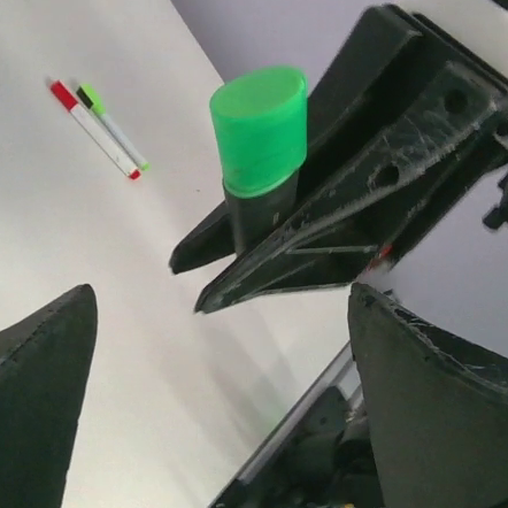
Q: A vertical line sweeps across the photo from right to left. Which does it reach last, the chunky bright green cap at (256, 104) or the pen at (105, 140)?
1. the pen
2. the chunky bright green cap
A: 1
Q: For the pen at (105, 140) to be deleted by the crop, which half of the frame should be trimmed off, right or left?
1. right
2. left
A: 2
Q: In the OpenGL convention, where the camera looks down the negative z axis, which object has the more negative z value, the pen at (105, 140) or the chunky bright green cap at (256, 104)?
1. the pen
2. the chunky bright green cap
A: 1
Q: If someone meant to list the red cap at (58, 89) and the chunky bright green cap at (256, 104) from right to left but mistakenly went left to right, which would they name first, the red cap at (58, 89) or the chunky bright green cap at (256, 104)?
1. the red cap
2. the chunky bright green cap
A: 1
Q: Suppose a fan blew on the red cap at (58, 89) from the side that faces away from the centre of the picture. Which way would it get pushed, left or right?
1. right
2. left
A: 1
